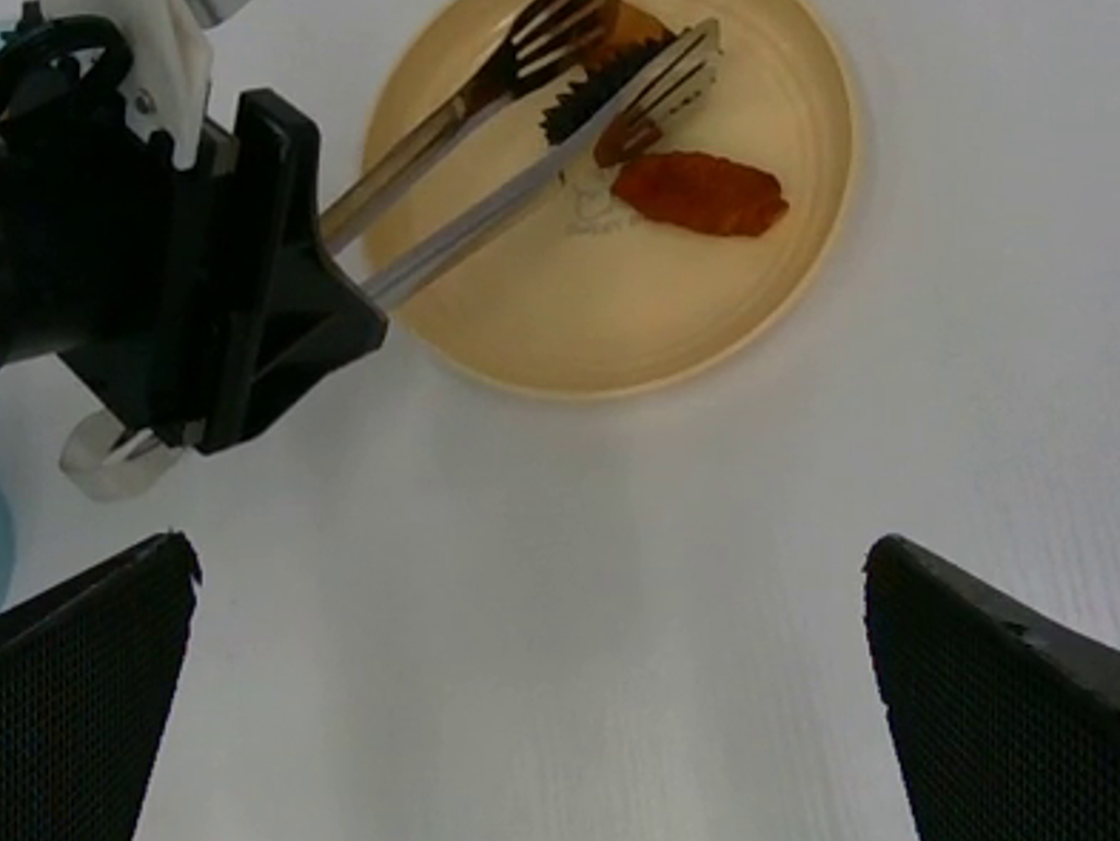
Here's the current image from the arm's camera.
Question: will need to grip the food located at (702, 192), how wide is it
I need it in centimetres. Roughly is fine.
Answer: 3 cm

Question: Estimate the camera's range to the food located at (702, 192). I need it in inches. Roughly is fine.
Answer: 17 in

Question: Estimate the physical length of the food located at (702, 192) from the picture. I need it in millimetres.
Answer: 65 mm

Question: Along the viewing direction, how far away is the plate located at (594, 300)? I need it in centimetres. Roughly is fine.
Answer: 44 cm

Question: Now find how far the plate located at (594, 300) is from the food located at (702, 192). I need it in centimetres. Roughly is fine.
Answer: 6 cm

